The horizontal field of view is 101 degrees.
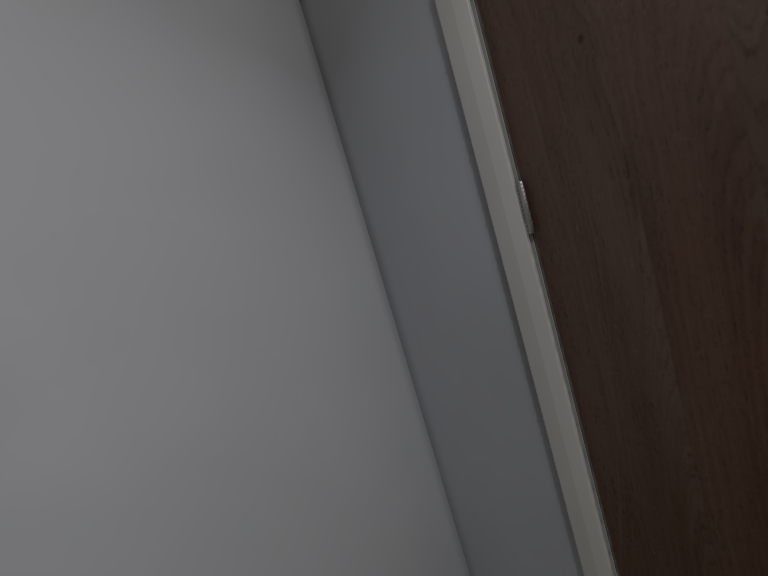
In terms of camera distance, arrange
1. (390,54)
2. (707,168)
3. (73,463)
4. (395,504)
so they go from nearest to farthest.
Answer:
(73,463)
(707,168)
(390,54)
(395,504)

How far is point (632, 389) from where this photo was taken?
511mm

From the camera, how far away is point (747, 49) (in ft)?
1.173

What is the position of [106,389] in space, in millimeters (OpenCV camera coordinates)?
(-329, 120, 373)

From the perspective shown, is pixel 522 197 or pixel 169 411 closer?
pixel 169 411

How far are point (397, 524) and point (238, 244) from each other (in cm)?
66.6

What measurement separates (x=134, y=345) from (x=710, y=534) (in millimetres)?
895

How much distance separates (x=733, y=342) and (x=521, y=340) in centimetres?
27.5

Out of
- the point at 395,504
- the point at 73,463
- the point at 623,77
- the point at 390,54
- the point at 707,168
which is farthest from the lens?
the point at 395,504

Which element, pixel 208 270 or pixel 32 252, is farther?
pixel 208 270

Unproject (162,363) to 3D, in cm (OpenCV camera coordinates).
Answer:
(-29.4, 10.0, 41.7)

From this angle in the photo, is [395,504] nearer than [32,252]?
No

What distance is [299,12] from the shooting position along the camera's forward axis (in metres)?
0.711

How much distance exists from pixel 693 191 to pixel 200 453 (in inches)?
29.46

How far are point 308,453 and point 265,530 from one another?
0.118 m

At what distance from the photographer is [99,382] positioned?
0.369m

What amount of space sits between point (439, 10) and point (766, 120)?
473 millimetres

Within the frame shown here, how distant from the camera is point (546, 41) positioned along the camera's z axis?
0.466 metres

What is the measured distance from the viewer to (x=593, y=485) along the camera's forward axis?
0.586 m

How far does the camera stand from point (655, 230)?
17.51 inches

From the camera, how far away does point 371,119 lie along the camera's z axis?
680 millimetres

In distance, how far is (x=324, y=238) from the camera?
25.97 inches

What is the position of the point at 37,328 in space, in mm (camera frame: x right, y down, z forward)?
(-375, 44, 340)
